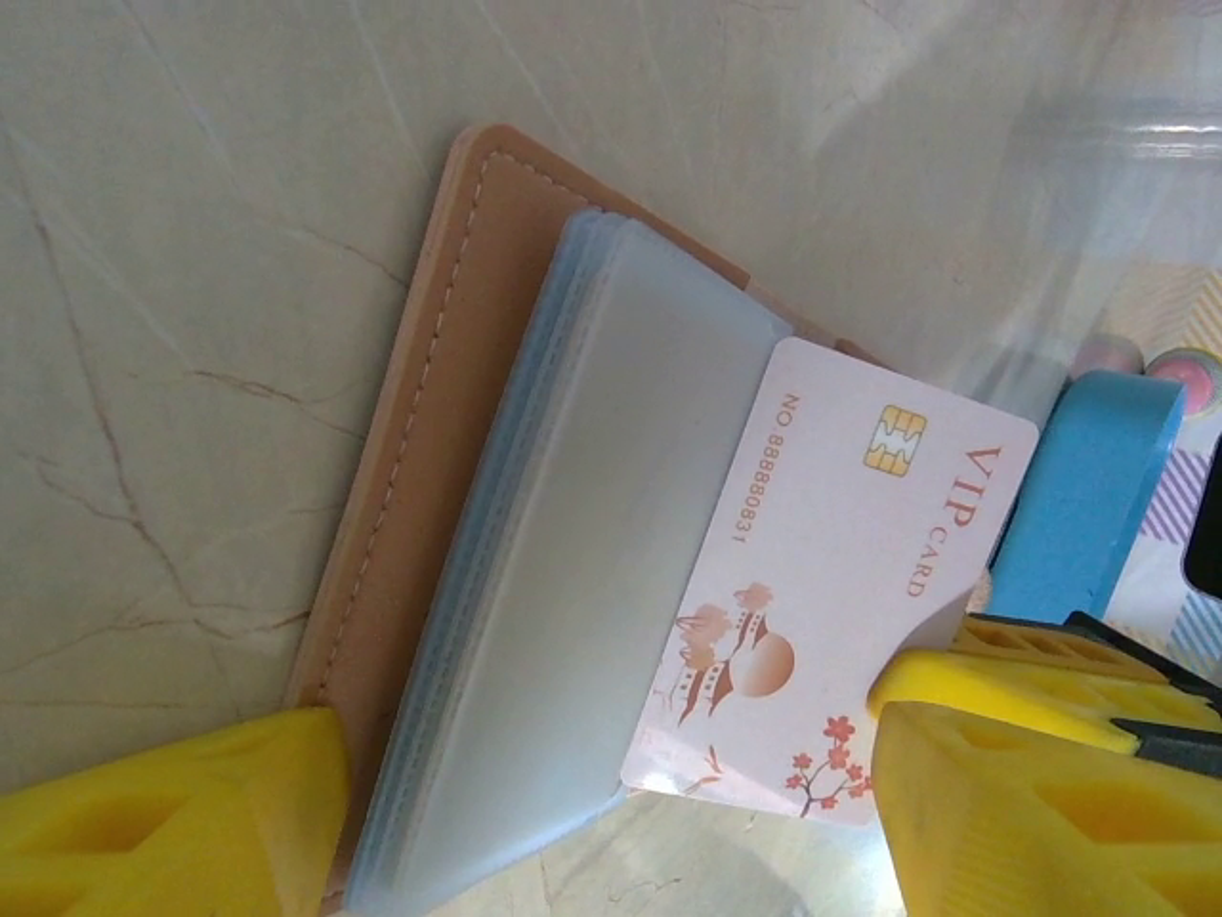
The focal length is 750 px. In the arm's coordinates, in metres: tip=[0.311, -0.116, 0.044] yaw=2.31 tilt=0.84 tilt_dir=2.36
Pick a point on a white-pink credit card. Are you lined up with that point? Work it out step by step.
White-pink credit card: at (841, 575)
Spot straight below the gripper: (524, 691)
Gap right in the picture ≈ 0.061 m
Gap up in the picture ≈ -0.004 m
Picture right, in the arm's axes = (cos(yaw), sin(yaw)) = (cos(2.31), sin(2.31)) = (-0.674, 0.739)
Picture up, in the arm's axes = (-sin(yaw), cos(yaw)) = (-0.739, -0.674)
Move = gap right × picture right + gap up × picture up = 0.061 × (-0.674, 0.739) + (-0.004) × (-0.739, -0.674) = (-0.038, 0.048) m
Goal = tip + move = (0.311, -0.116) + (-0.038, 0.048) = (0.273, -0.068) m
Length of the move = √((-0.038)² + 0.048²) = 0.061 m
Lined up (within 0.02 m)? 0.061 ≥ 0.02, so no
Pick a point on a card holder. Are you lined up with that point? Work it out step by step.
Card holder: at (411, 518)
Spot straight below the gripper: (524, 691)
Gap right in the picture ≈ -0.008 m
Gap up in the picture ≈ 0.027 m
Picture right, in the arm's axes = (cos(yaw), sin(yaw)) = (cos(2.31), sin(2.31)) = (-0.674, 0.739)
Picture up, in the arm's axes = (-sin(yaw), cos(yaw)) = (-0.739, -0.674)
Move = gap right × picture right + gap up × picture up = -0.008 × (-0.674, 0.739) + 0.027 × (-0.739, -0.674) = (-0.015, -0.024) m
Goal = tip + move = (0.311, -0.116) + (-0.015, -0.024) = (0.296, -0.140) m
Length of the move = √((-0.015)² + (-0.024)²) = 0.028 m
Lined up (within 0.02 m)? 0.028 ≥ 0.02, so no
